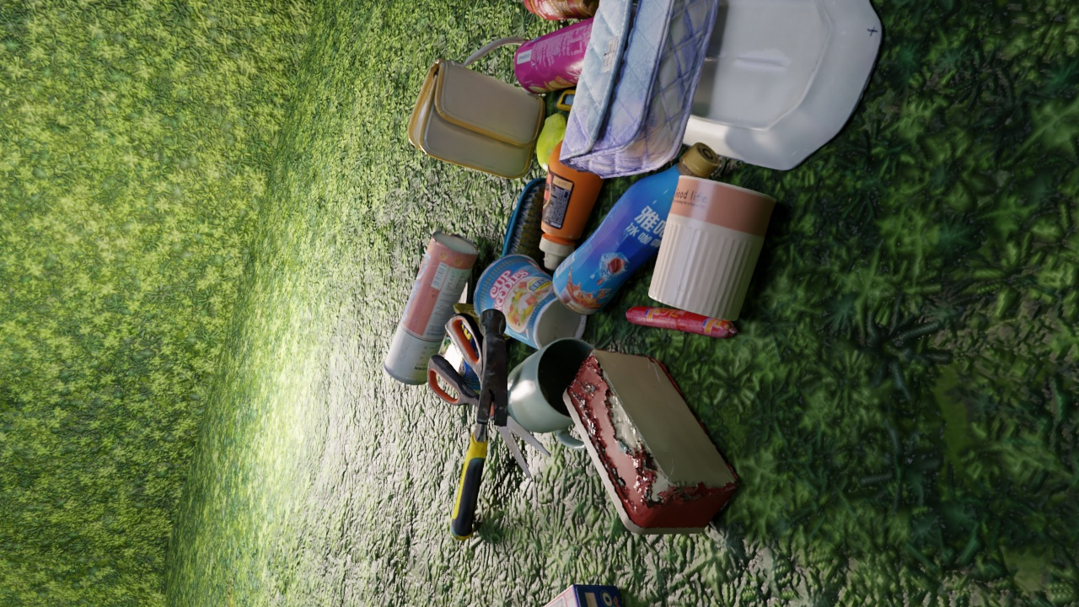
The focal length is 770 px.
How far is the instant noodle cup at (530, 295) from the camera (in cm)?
87.5
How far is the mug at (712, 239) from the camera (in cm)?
66.6
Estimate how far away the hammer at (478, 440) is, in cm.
88.9
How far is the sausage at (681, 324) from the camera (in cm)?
71.7
